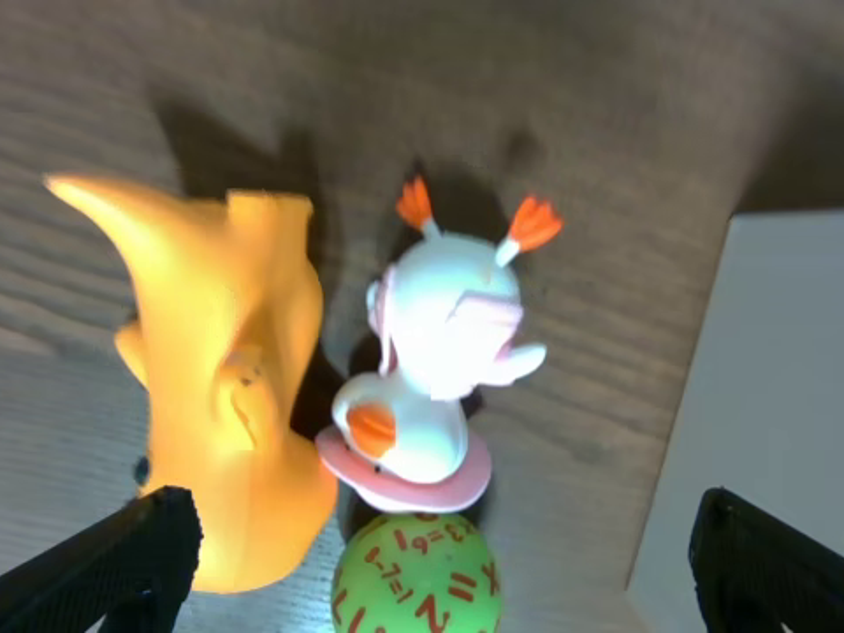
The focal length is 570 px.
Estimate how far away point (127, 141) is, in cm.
22.1
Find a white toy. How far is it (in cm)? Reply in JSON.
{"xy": [443, 299], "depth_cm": 19.6}
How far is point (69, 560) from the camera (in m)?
0.067
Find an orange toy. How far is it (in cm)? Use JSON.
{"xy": [217, 341], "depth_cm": 17.1}
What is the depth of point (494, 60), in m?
0.235
